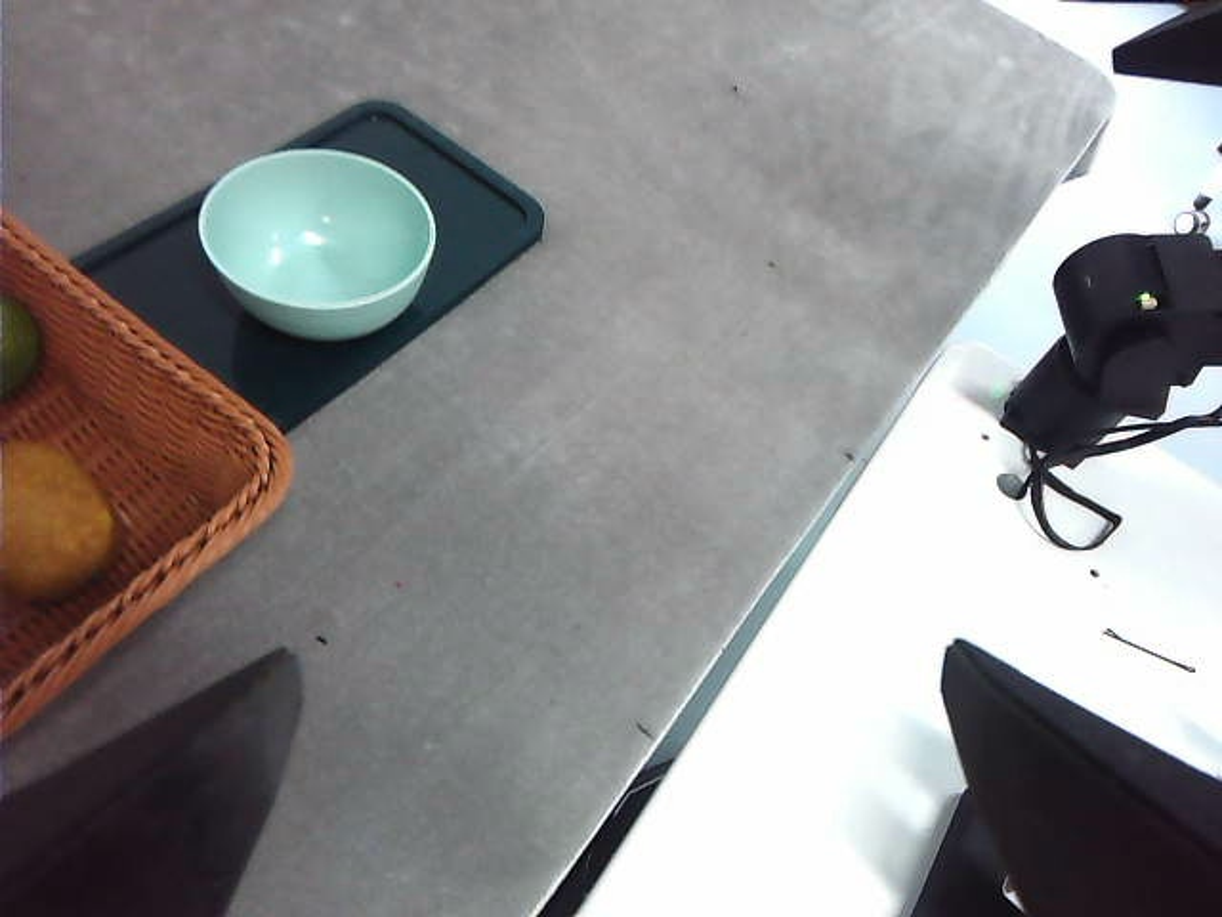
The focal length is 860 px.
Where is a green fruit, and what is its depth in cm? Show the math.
Location: (20, 329)
Endpoints: (21, 306), (21, 386)
Apparent span = 386 - 306 = 80 px
Physical span ~ 3.8 cm
Distance = focal length * physical span / apparent span = 860 * 3.8 / 80 = 40.9 cm
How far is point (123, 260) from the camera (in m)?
0.502
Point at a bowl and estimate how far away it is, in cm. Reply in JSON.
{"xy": [319, 237], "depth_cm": 52.7}
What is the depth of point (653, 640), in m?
0.441
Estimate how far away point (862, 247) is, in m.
0.645
